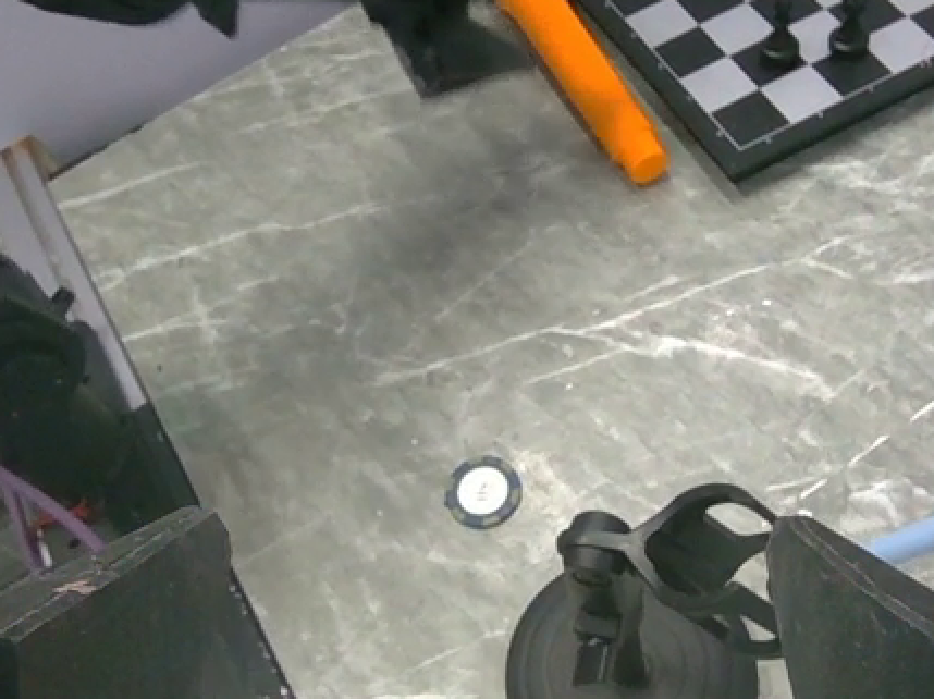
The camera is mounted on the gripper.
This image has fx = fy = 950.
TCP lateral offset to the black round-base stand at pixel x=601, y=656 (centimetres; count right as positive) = +2.9
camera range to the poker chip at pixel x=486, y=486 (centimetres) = 49.9
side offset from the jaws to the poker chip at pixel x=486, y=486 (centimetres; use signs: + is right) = -1.6
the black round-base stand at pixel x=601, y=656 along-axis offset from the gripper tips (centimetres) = 5.2
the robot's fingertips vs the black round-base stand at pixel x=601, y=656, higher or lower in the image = higher
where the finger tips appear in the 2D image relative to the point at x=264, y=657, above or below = above
